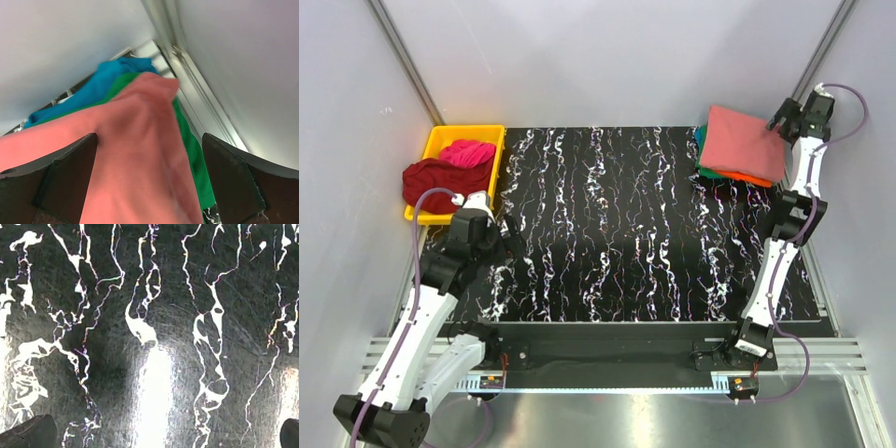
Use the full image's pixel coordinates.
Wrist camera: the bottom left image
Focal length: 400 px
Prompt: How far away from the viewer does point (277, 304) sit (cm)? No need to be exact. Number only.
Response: 33

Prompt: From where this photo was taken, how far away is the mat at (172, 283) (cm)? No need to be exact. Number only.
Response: 32

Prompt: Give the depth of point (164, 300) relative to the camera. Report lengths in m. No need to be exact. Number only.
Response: 0.31

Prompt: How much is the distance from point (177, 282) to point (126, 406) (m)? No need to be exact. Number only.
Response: 0.10

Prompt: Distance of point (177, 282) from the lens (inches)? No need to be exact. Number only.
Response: 12

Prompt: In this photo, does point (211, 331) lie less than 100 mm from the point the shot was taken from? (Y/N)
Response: N

